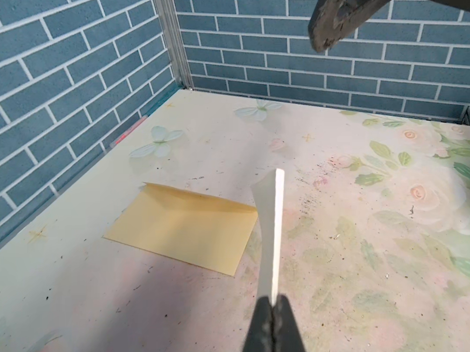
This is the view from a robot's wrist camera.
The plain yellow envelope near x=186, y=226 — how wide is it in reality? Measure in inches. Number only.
4.3

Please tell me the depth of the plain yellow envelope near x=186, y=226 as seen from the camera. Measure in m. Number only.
0.461

